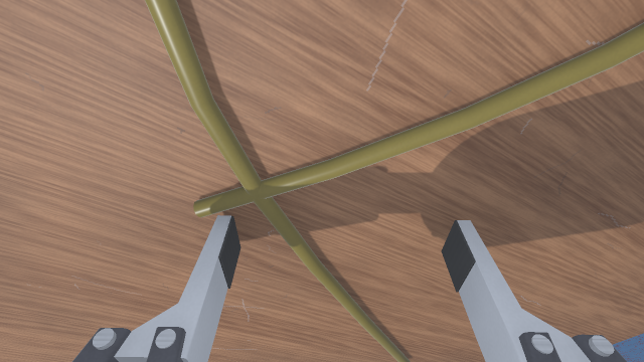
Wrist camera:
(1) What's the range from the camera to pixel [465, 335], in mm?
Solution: 191 mm
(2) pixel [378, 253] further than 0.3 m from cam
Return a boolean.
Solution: false
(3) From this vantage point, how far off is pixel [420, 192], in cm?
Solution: 11.0 cm
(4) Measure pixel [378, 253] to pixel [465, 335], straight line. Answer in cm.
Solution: 10.9 cm
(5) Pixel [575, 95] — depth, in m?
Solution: 0.087 m
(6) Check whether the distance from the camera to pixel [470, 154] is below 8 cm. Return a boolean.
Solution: false
